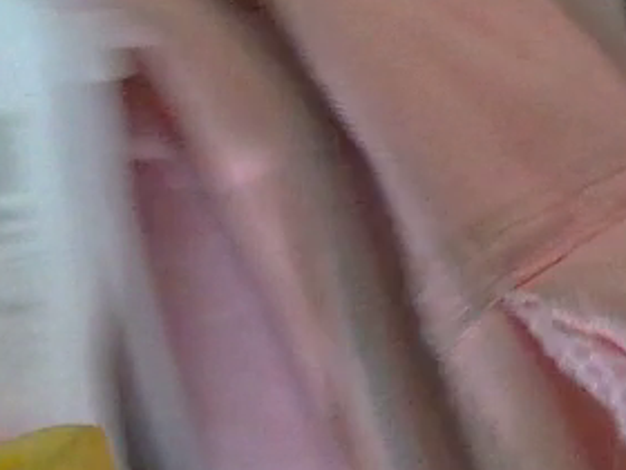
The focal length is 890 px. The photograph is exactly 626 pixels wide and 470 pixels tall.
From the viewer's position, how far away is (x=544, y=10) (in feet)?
0.49

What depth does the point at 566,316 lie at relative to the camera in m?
0.12

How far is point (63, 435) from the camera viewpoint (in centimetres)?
9.2

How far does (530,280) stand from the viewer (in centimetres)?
12.8

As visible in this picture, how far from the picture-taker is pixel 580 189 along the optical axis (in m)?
0.14

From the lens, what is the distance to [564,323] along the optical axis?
0.407 feet
